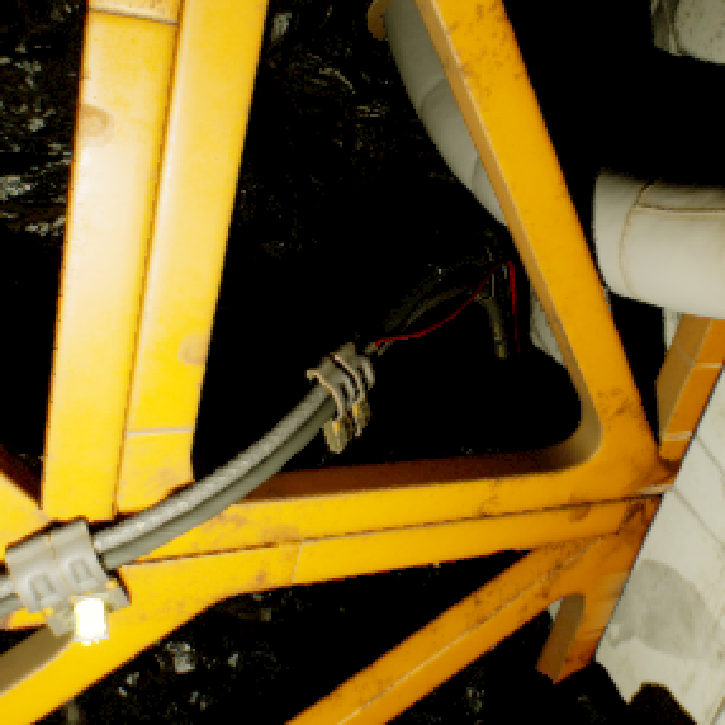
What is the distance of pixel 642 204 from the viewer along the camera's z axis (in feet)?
8.52

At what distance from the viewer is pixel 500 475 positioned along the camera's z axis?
10.6ft

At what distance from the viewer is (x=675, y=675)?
12.2 ft

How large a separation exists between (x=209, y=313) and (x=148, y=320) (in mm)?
163

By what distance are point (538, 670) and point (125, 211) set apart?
10.8 feet

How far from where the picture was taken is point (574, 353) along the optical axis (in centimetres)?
296

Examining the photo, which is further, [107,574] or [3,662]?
[3,662]

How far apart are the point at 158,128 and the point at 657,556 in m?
2.94

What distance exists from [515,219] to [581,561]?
1.81 metres

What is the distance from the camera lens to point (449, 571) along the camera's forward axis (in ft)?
15.8

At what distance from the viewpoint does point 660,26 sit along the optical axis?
354 centimetres

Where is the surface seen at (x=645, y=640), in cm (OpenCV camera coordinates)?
(132, 125, 388)

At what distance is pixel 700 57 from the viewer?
332cm

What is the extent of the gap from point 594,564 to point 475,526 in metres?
0.80

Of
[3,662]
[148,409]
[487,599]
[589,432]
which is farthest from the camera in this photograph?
[487,599]

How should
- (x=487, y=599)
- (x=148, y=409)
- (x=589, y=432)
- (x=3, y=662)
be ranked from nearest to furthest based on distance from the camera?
(x=148, y=409)
(x=3, y=662)
(x=589, y=432)
(x=487, y=599)

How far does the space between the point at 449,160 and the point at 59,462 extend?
6.42 feet

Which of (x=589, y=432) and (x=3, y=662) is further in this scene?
(x=589, y=432)

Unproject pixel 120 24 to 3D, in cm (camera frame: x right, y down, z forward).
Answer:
(-56, -79, 184)

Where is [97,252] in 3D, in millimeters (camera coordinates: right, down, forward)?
(-674, -300, 2152)

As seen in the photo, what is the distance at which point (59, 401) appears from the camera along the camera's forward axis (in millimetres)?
2369

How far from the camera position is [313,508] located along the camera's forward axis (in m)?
2.93
